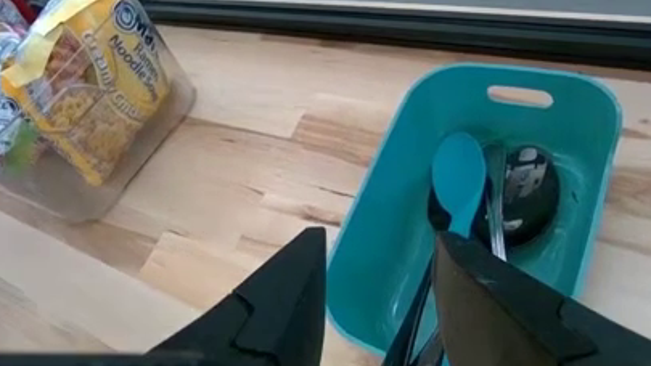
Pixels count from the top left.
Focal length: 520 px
Q: Would you say the teal utensil tray at [574, 113] is behind the surface at [417, 60], depth-wise, from the camera's view? Write 1 for yes and 0 for no.
A: 0
Q: depth of the teal spoon at [457, 185]
A: About 283 millimeters.
Q: When you look at this picture and think about how far things are from the camera, which would you say is nearer, the surface at [338, 53] or the surface at [606, 239]?
A: The surface at [606, 239].
Q: Given the surface at [402, 198] and the surface at [344, 15], return the one farther from the camera.
A: The surface at [344, 15].
